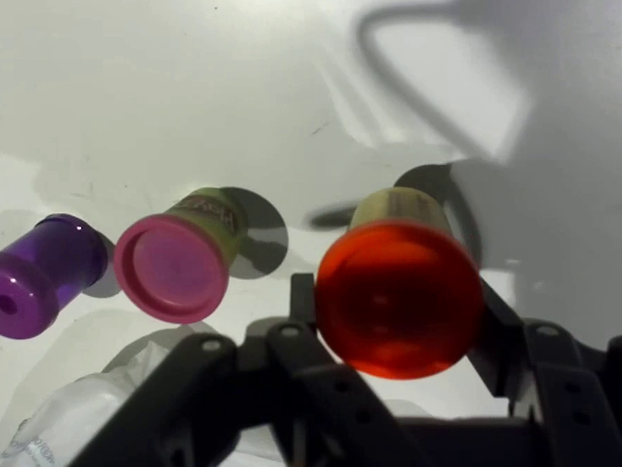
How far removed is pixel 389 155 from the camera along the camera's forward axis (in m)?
0.231

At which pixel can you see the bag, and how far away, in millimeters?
(70, 412), 280 millimeters

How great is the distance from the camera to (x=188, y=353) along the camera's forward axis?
4.47 inches

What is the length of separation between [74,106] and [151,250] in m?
0.093

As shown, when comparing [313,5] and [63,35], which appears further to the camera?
[63,35]

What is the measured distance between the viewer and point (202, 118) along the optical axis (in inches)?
9.47

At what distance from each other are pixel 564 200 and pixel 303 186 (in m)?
0.115

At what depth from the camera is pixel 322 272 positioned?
0.155 m

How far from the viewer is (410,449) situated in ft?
0.257

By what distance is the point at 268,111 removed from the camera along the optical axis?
0.233m

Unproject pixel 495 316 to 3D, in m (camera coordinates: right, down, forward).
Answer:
(0.050, 0.022, 0.140)

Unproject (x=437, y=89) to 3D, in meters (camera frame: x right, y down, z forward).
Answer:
(0.053, -0.060, 0.215)

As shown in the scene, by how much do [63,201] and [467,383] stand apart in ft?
0.793

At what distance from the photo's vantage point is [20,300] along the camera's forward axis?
0.775 ft

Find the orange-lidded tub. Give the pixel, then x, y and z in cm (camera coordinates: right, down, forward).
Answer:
[400, 294], at (2.7, 1.8, 15.2)

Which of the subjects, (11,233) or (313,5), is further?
(11,233)

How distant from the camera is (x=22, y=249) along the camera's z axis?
0.810 feet

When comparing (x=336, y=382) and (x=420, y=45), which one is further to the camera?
(x=420, y=45)

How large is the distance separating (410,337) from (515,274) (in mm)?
112
